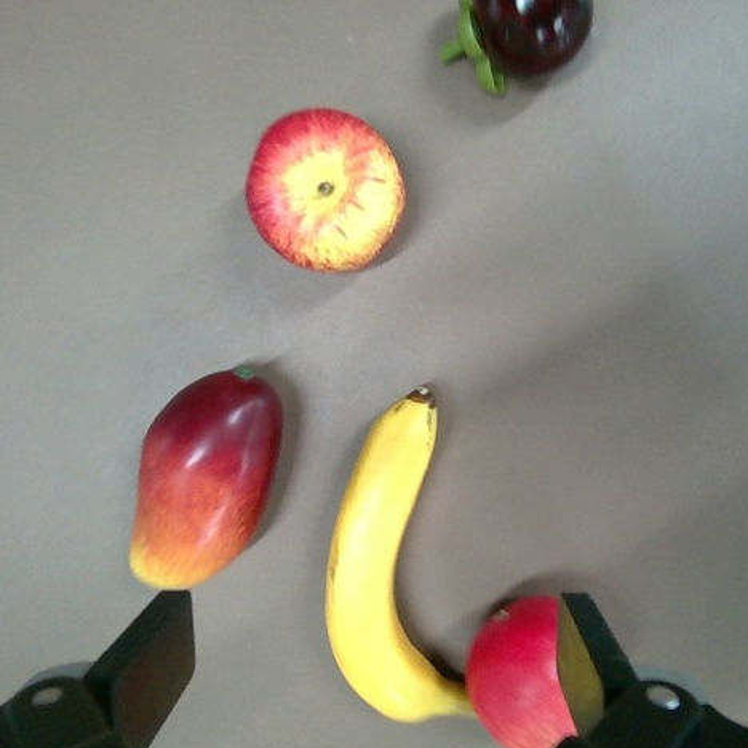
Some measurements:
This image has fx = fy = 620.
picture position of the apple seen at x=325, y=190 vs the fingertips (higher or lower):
Higher
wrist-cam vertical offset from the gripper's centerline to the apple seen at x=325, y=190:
Up by 14 cm
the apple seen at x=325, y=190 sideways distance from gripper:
Left by 3 cm
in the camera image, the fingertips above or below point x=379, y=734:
Above
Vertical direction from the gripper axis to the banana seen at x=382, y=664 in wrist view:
Down
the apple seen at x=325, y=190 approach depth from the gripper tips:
12 cm
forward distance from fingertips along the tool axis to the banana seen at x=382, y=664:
16 cm
